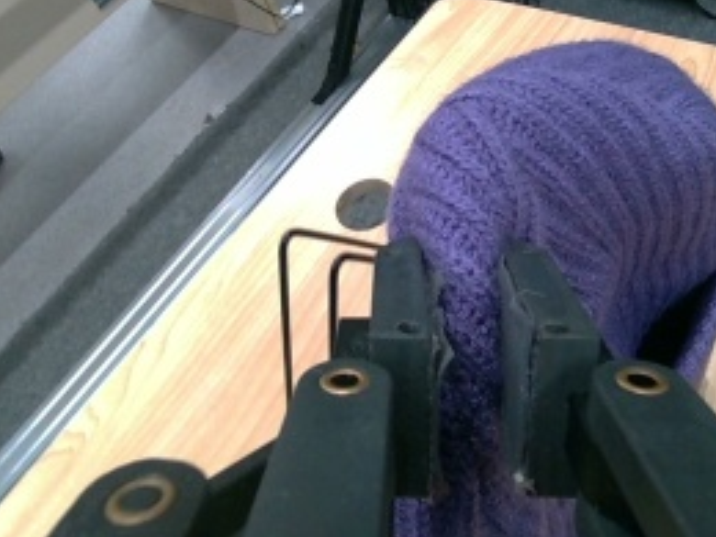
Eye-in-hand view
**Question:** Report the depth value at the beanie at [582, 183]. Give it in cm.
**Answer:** about 11.5 centimeters

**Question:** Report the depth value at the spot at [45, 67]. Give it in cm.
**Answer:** about 120.4 centimeters

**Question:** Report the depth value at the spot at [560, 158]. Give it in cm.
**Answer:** about 11.1 centimeters

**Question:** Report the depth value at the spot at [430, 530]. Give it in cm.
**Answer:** about 9.6 centimeters

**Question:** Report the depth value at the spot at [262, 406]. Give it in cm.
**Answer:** about 39.7 centimeters

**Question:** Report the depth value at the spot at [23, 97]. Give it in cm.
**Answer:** about 173.1 centimeters

